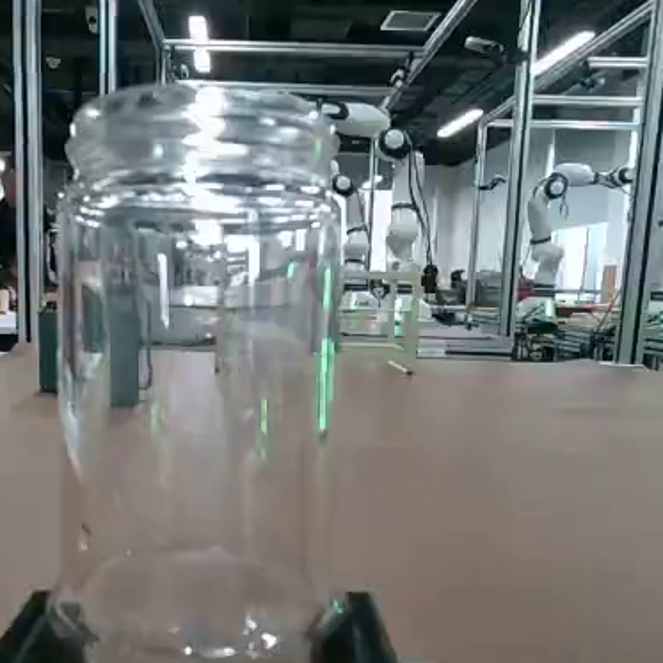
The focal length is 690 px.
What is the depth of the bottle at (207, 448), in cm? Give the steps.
True size ≈ 4.1 cm
Edges: (66, 447), (320, 449)
Size in pixels = sqrt((320 - 66)^2 + (449 - 447)^2) = 254 px
Depth = focal length * true size / size in pixels = 690 * 4.1 / 254 = 11.1 cm
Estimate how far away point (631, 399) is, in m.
0.897
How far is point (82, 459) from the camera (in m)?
0.109
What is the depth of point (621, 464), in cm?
55.5
